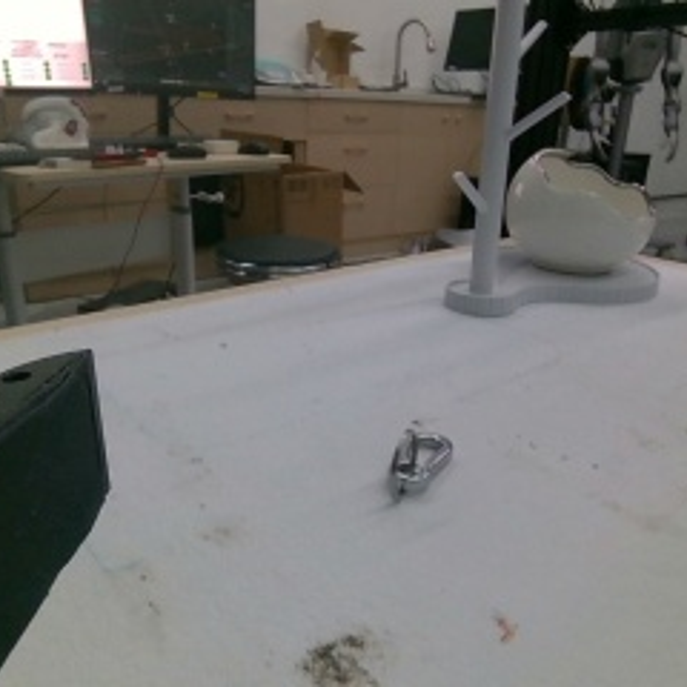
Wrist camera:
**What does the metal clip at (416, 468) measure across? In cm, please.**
2.2

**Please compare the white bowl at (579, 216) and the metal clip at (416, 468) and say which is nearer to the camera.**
metal clip

